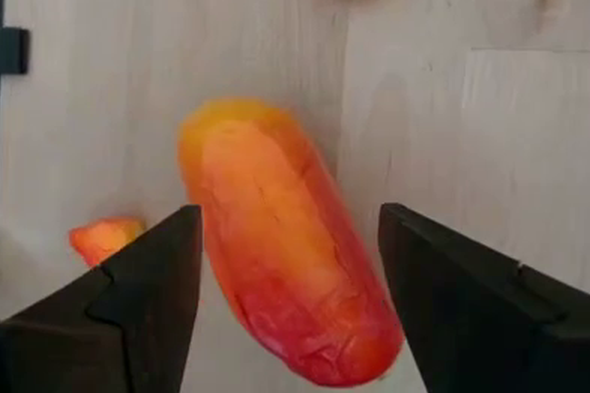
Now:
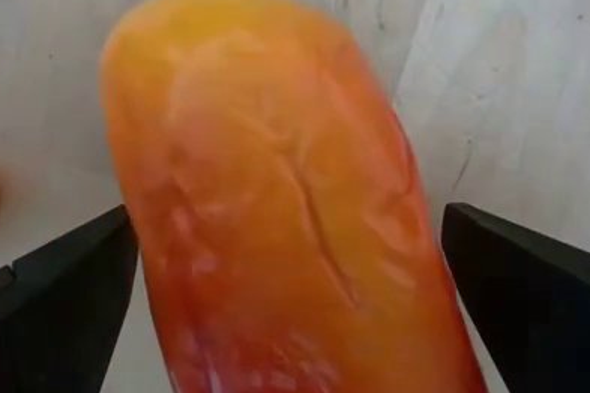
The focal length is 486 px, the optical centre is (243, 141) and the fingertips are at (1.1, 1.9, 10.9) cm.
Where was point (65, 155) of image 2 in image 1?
[175, 200]
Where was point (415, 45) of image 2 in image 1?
[344, 105]
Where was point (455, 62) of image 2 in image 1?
[368, 111]
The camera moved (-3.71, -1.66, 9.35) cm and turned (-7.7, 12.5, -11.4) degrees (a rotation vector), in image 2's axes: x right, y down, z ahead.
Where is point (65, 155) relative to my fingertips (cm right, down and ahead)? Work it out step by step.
Match in image 1: (175, 200)
Lens distortion: small
Without the rotation = (175, 200) rotated by (7.7, -12.5, 11.4) degrees = (58, 110)
Disparity in y = 110 - 155 = -45 px
Pixels from centre = 110 - 141 = -31 px
Depth = (focal length * move down - pixels from centre * move ahead) / disparity = (486 * (-1.66) - (-31) * 9.35) / (-45) = (-806.76 - (-289.85)) / (-45) = -516.91 / (-45) = 11.5 cm
Right of the camera = (x - centre x) * depth / focal length = (65 - 243) * 11.5 / 486 = -4.2 cm
Down from the camera = (y - centre y) * depth / focal length = (155 - 141) * 11.5 / 486 = 0.3 cm
Offset = (right, down, depth) - fingertips = (-4.2, 0.3, 11.5) - (1.1, 1.9, 10.9) = (-5.3, -1.6, 0.6) cm
Would the fingertips close on that exact spot? no
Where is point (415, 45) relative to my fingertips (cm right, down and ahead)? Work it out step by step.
Match in image 1: (344, 105)
Lens distortion: small
Without the rotation = (344, 105) rotated by (7.7, -12.5, 11.4) degrees = (249, 50)
Disparity in x = 249 - 415 = -166 px
Pixels from centre = 249 - 243 = 6 px
Depth = (focal length * move right - pixels from centre * move ahead) / disparity = (486 * (-3.71) - 6 * 9.35) / (-166) = (-1803.06 - 56.1) / (-166) = -1859.16 / (-166) = 11.2 cm
Right of the camera = (x - centre x) * depth / focal length = (415 - 243) * 11.2 / 486 = 4.0 cm
Down from the camera = (y - centre y) * depth / focal length = (45 - 141) * 11.2 / 486 = -2.2 cm
Offset = (right, down, depth) - fingertips = (4.0, -2.2, 11.2) - (1.1, 1.9, 10.9) = (2.9, -4.1, 0.3) cm
Would the fingertips close on that exact spot? no
